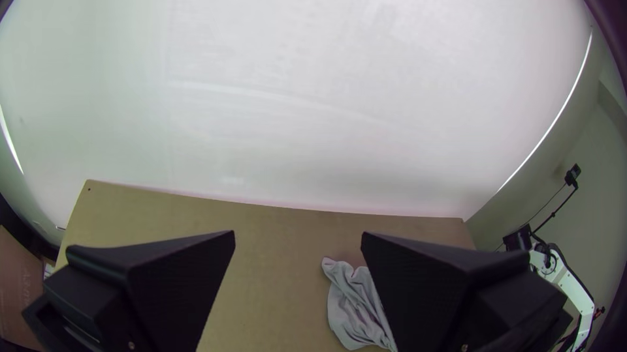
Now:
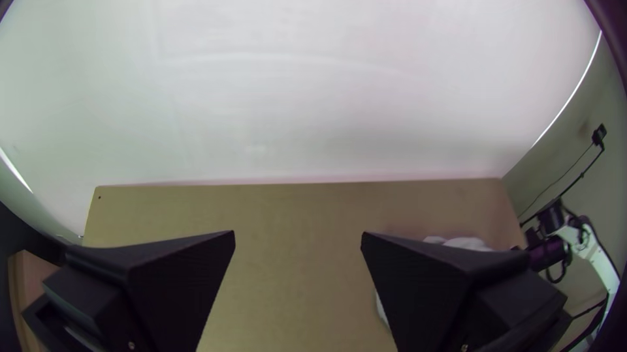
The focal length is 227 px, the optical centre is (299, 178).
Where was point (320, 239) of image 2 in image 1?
[282, 257]
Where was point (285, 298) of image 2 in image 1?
[246, 304]
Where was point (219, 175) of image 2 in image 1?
[200, 191]
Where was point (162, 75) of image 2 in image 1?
[168, 95]
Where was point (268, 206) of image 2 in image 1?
[240, 223]
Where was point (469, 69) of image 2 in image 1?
[430, 116]
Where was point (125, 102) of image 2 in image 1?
[132, 110]
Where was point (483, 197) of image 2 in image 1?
[446, 236]
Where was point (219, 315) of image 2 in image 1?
hidden
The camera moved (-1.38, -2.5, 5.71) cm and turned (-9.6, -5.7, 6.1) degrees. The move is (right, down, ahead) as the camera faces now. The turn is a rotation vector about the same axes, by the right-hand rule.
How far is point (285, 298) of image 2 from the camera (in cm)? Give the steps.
In image 1: (246, 304)
Lens distortion: too large to triangulate
Estimated depth ≈ 31.5 cm
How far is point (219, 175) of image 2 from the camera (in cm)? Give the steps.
In image 1: (200, 191)
Lens distortion: too large to triangulate
Estimated depth ≈ 41.4 cm
